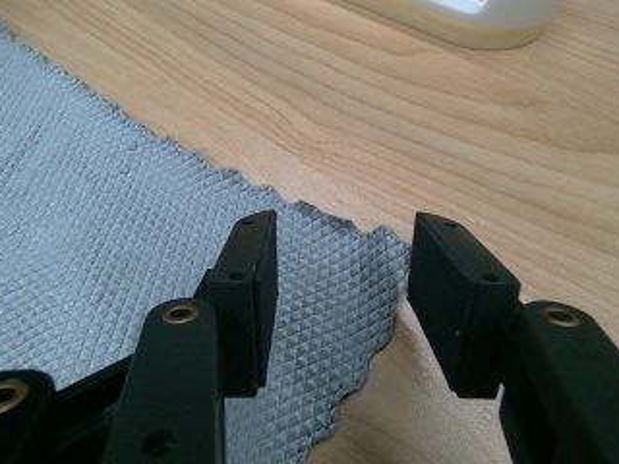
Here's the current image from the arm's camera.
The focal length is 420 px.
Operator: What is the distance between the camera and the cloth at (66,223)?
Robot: 13.2 centimeters
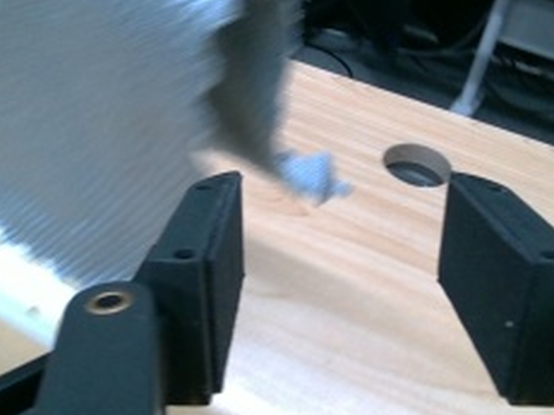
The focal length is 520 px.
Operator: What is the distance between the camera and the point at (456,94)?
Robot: 169.3 centimeters
